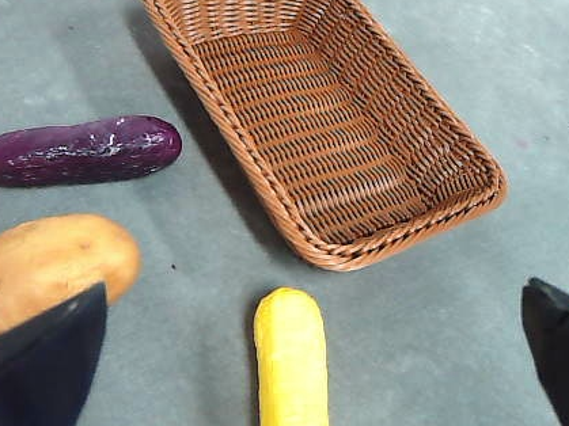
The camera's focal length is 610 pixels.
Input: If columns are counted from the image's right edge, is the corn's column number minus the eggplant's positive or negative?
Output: negative
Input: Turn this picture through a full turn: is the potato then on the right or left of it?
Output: left
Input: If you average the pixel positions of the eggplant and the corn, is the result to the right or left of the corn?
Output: left
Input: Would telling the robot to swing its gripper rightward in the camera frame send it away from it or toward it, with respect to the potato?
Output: away from it
